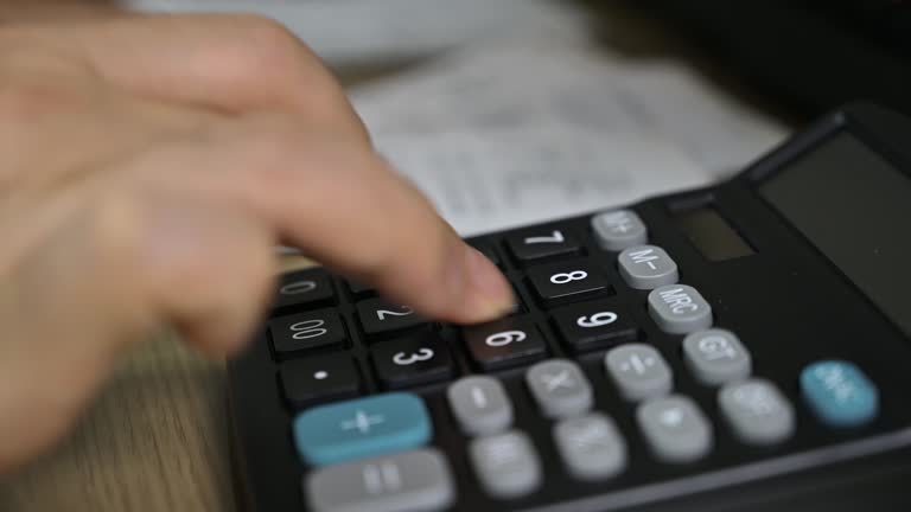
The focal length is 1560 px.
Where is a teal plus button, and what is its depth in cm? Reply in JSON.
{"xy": [362, 428], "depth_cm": 24.1}
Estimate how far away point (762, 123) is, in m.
0.373
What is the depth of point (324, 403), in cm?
25.1
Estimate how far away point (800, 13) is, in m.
0.355
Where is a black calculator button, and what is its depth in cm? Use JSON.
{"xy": [594, 325], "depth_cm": 26.2}
